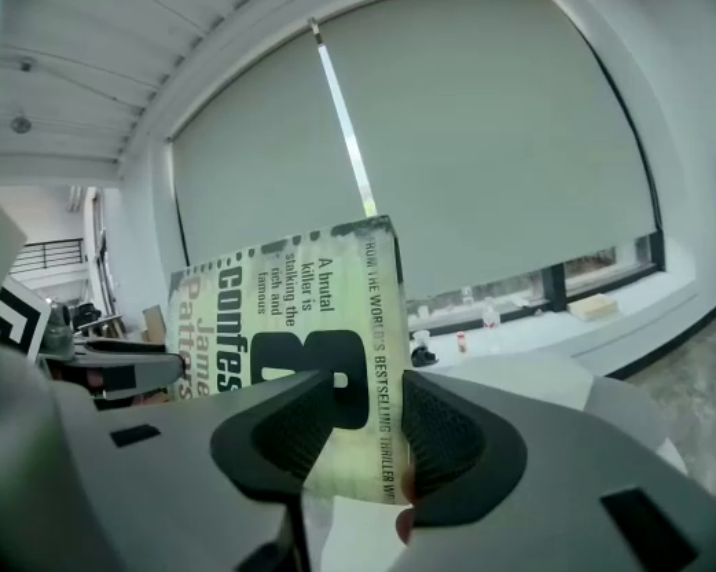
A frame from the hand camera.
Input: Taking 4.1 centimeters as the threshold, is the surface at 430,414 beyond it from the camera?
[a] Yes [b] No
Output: [a]
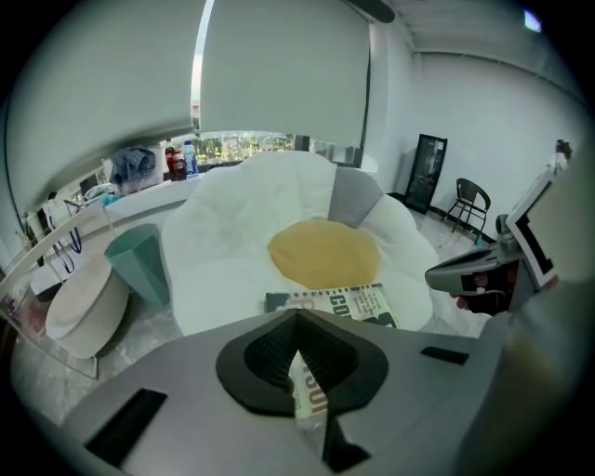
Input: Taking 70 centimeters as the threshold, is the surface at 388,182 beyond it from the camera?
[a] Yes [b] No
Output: [a]
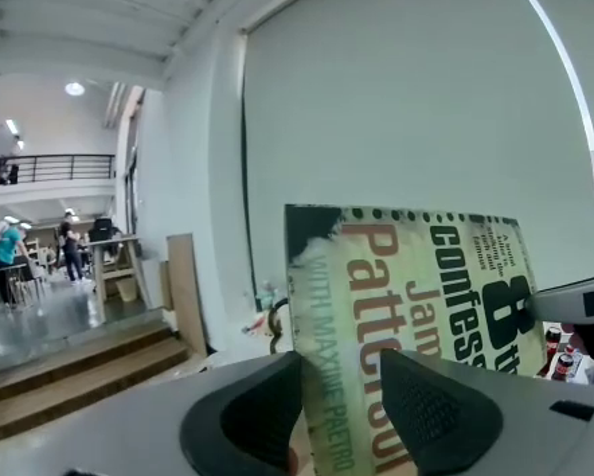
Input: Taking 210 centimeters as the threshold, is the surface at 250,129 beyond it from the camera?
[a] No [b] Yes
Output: [a]
